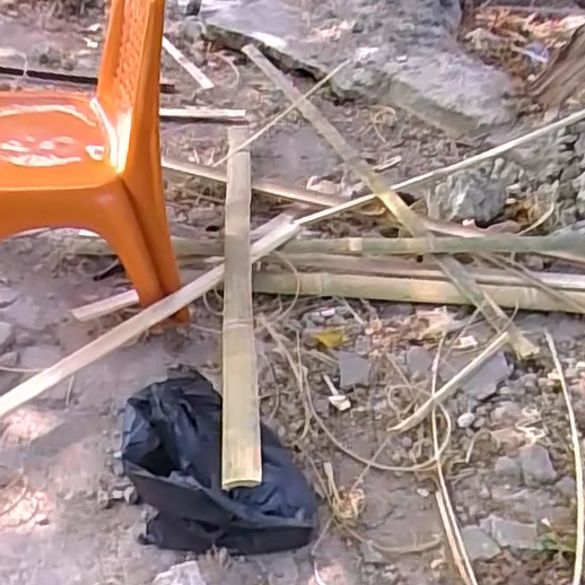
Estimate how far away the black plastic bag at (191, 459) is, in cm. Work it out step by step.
Edges: (124, 474), (304, 474)
Real span ≈ 19.3 cm
Span in the image = 304 - 124 = 180 px
Focal length ≈ 690 px
Distance = focal length * real span / span in the image = 690 * 19.3 / 180 = 74.0 cm
